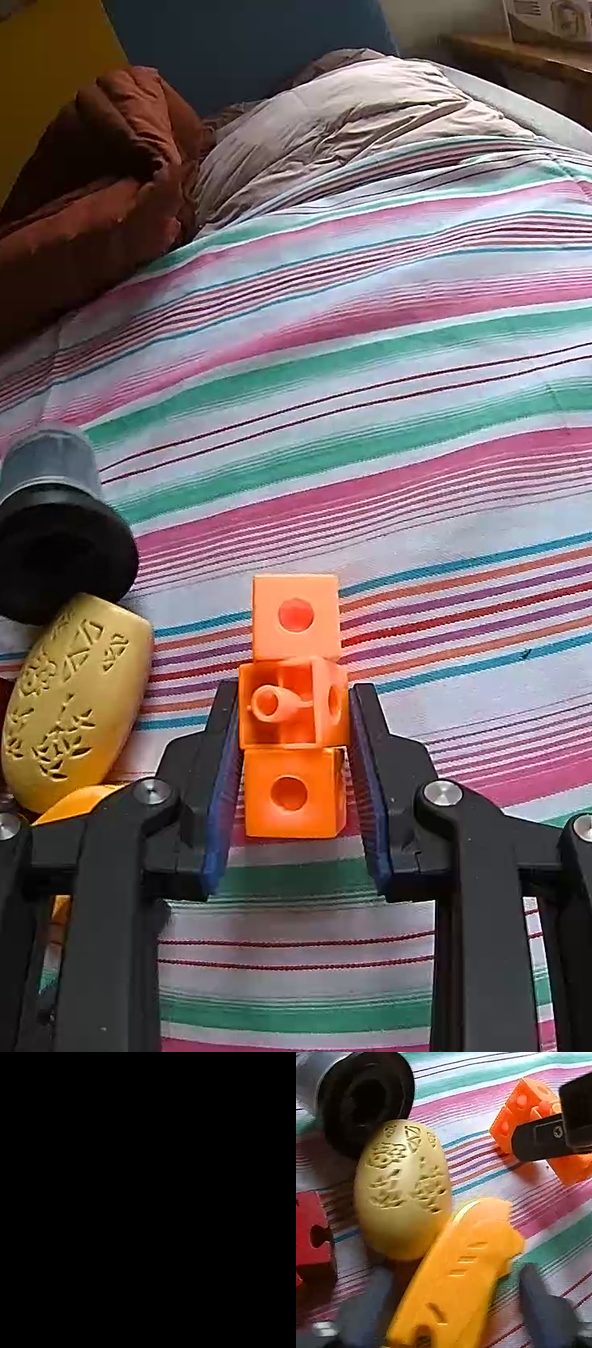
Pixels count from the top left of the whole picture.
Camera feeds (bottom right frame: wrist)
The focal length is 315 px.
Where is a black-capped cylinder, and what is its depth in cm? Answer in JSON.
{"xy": [357, 1095], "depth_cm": 13.6}
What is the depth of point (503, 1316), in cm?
11.7
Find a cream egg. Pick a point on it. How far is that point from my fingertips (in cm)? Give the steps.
Where the fingertips would meet: at (456, 1267), depth ~ 13.1 cm
Cream egg: at (402, 1197), depth ~ 11.7 cm
Forward = object depth - fingertip depth = 11.7 - 13.1 = -1.4 cm
Right of the fingertips ~ -2.0 cm
Down from the fingertips ~ -3.0 cm
Distance = sqrt(forward**2 + right**2 + down**2) = sqrt((-1.4)**2 + (-2.0)**2 + (-3.0)**2) = 3.9 cm
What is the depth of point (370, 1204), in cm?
11.6
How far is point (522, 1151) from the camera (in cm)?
14.9
